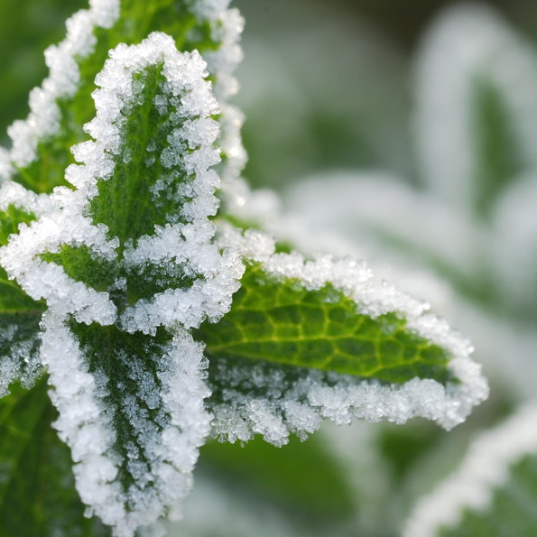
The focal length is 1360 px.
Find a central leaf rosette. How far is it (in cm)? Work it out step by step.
Position in the image: (134, 283)
Edge pixels: (120, 536), (152, 34)
Span in pixels = sqrt((152 - 120)^2 + (536 - 34)^2) = 503 px
Real span: about 3.0 cm
Distance = focal length * real span / span in pixels = 1360 * 3.0 / 503 = 8.1 cm
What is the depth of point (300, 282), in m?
0.09
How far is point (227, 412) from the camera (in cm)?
8.5
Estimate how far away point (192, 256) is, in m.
0.08
